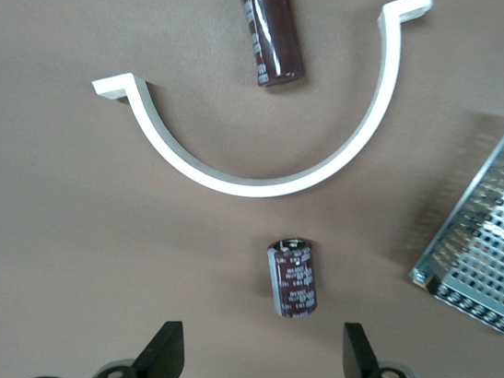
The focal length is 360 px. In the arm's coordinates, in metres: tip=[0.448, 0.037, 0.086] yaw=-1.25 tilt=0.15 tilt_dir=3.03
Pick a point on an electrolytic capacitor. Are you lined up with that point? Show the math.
Electrolytic capacitor: at (288, 255)
Going straight down, the gripper lands at: (276, 284)
Error right in the image ≈ 0.009 m
Error up in the image ≈ 0.020 m
Image right, in the arm's axes = (cos(yaw), sin(yaw)) = (cos(-1.25), sin(-1.25)) = (0.315, -0.949)
Image up, in the arm's axes = (-sin(yaw), cos(yaw)) = (0.949, 0.315)
Move = error right · image right + error up · image up = 0.009 · (0.315, -0.949) + 0.020 · (0.949, 0.315) = (0.022, -0.002) m
Goal = tip + move = (0.448, 0.037) + (0.022, -0.002) = (0.470, 0.035) m
Length of the move = √(0.022² + (-0.002)²) = 0.022 m
Lined up (within 0.02 m)? 0.022 ≥ 0.02, so no
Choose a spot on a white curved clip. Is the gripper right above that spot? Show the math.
White curved clip: at (409, 7)
Going straight down, the gripper lands at: (276, 284)
Error right in the image ≈ 0.076 m
Error up in the image ≈ 0.161 m
Image right, in the arm's axes = (cos(yaw), sin(yaw)) = (cos(-1.25), sin(-1.25)) = (0.315, -0.949)
Image up, in the arm's axes = (-sin(yaw), cos(yaw)) = (0.949, 0.315)
Move = error right · image right + error up · image up = 0.076 · (0.315, -0.949) + 0.161 · (0.949, 0.315) = (0.177, -0.021) m
Goal = tip + move = (0.448, 0.037) + (0.177, -0.021) = (0.625, 0.016) m
Length of the move = √(0.177² + (-0.021)²) = 0.178 m
Lined up (within 0.02 m)? 0.178 ≥ 0.02, so no
